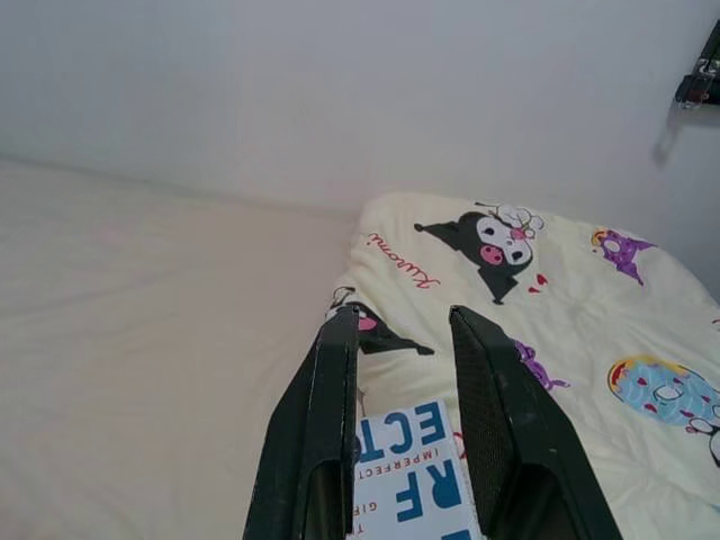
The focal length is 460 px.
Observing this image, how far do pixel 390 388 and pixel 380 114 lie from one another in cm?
58.0

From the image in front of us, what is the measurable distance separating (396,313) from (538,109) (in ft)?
1.664

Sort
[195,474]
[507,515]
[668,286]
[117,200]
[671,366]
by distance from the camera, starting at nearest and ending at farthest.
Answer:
[507,515] < [195,474] < [671,366] < [668,286] < [117,200]

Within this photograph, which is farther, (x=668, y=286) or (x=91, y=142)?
(x=91, y=142)

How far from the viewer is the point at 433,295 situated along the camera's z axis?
0.701 m

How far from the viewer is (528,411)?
0.238 feet

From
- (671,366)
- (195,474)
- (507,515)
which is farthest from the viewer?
(671,366)

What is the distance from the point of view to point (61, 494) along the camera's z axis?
1.466ft

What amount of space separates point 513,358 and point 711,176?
1042mm

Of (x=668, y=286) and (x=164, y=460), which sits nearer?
(x=164, y=460)

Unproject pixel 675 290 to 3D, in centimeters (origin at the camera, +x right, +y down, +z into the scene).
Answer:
(53.6, 4.5, 76.8)

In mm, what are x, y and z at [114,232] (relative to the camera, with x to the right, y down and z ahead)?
(-463, -60, 853)

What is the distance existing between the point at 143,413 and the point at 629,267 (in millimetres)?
798

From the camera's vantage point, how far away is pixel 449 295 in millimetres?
709

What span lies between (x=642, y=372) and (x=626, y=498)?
281 mm

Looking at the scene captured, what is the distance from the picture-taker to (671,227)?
0.932 meters

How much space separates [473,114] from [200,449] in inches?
28.65

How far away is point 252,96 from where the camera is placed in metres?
0.904

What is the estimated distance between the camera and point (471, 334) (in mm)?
95

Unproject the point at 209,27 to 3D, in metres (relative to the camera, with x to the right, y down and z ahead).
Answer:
(-0.283, -0.445, 0.853)

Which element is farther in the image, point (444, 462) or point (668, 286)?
point (668, 286)

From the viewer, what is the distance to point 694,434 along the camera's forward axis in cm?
52.3

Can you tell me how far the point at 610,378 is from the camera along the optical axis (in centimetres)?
59.2
